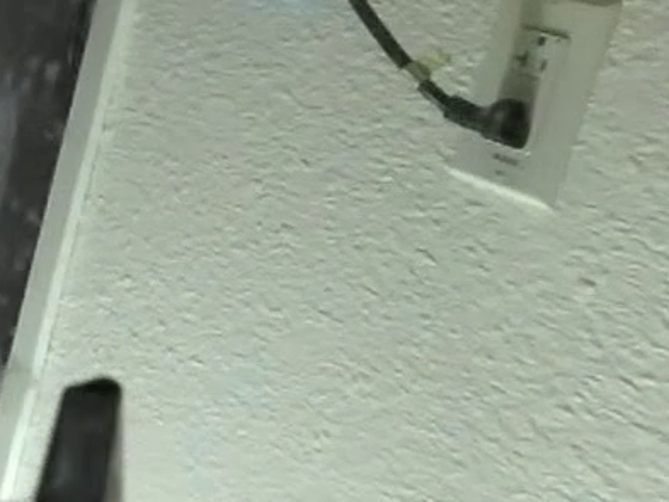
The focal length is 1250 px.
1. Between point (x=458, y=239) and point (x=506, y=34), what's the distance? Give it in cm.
11.9
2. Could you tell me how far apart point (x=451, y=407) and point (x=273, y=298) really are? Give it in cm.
15.5
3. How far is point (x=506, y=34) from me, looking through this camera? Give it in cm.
72.4
